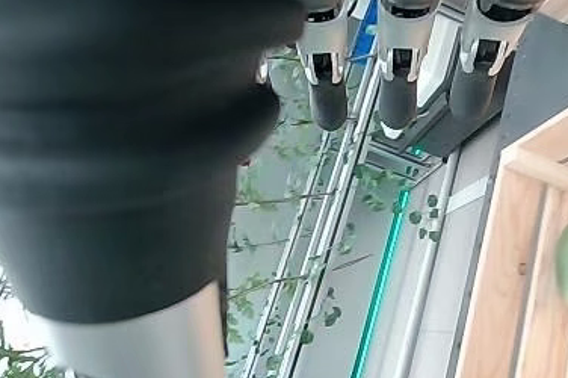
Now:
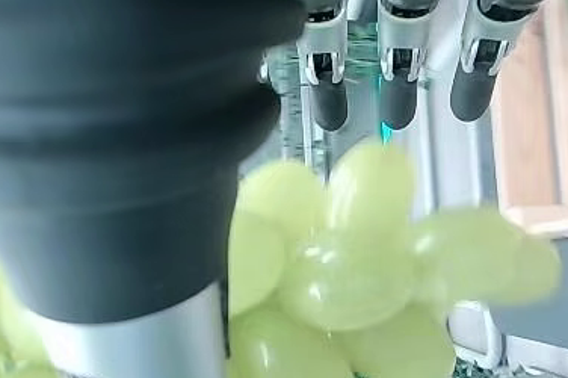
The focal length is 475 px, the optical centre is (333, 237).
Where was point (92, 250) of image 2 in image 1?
on the gripper
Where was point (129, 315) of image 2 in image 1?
on the gripper
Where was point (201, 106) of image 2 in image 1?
on the gripper
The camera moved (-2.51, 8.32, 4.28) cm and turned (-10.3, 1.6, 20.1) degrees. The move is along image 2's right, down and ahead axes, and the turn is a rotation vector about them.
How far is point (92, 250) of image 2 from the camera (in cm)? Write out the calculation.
In image 1: it moves with the camera, so can't triangulate
Depth by eye ~ 5.6 cm
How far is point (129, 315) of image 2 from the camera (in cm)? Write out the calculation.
In image 1: it moves with the camera, so can't triangulate
Depth by eye ~ 6.2 cm
